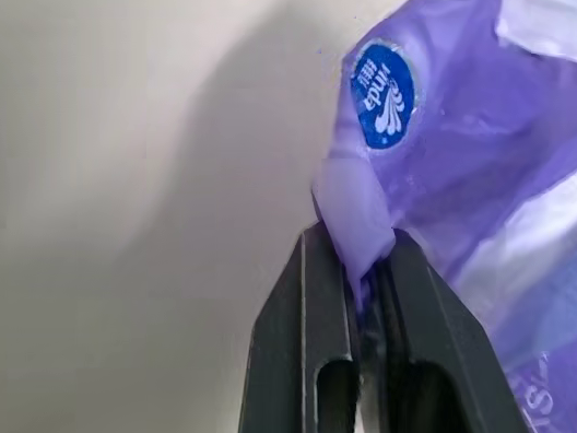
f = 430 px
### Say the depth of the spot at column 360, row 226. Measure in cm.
approx. 7.2 cm

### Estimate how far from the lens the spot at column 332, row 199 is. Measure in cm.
approx. 7.5 cm

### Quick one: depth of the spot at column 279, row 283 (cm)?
approx. 6.7 cm

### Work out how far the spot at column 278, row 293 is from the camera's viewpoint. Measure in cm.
approx. 6.6 cm

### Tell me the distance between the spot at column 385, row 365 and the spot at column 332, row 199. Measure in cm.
approx. 2.8 cm

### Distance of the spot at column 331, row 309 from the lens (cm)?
approx. 6.3 cm

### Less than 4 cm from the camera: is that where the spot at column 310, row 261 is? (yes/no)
no

